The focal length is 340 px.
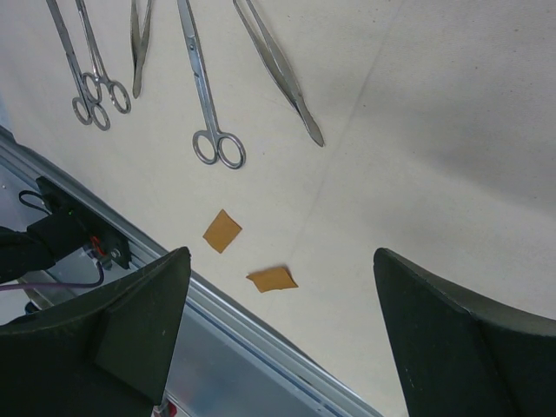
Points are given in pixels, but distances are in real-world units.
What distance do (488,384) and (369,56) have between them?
152mm

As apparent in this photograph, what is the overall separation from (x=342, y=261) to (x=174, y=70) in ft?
0.615

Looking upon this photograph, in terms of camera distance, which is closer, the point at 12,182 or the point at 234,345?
the point at 234,345

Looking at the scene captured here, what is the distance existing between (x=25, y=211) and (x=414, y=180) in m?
0.789

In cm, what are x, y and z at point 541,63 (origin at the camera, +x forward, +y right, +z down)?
(13.4, 10.2, -5.9)

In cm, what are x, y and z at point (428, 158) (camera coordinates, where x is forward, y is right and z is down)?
(17.9, 7.6, -2.9)

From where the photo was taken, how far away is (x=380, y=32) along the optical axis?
16.0cm

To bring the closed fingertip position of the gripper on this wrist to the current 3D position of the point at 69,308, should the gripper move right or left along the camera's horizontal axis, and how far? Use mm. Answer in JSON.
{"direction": "left", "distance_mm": 50}

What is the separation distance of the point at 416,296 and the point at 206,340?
0.450 m

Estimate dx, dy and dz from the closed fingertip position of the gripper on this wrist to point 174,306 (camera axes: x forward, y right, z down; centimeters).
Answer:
(-2.3, -4.0, 1.6)

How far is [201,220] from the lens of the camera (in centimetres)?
33.3

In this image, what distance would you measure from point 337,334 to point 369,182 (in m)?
0.160

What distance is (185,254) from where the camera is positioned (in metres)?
0.141

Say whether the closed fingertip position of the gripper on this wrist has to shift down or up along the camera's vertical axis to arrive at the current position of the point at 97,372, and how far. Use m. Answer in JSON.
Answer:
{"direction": "down", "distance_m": 0.017}

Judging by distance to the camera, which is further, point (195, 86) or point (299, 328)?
point (299, 328)

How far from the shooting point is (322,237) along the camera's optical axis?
253mm

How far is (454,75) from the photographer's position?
0.152 metres

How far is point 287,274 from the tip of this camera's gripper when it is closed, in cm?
15.2

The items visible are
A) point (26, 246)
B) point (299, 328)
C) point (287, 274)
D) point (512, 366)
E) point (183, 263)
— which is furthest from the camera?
point (26, 246)

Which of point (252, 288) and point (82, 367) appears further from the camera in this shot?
point (252, 288)

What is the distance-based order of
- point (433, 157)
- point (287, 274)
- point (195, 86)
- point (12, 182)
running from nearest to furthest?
point (433, 157), point (195, 86), point (287, 274), point (12, 182)

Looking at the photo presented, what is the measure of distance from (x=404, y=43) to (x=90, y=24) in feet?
0.841

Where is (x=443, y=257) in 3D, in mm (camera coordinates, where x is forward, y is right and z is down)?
(204, 95, 26)

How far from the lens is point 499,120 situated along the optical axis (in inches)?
5.97

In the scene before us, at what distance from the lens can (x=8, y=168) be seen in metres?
0.592

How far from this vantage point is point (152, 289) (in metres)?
0.105

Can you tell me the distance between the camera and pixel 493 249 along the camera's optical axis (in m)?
0.184
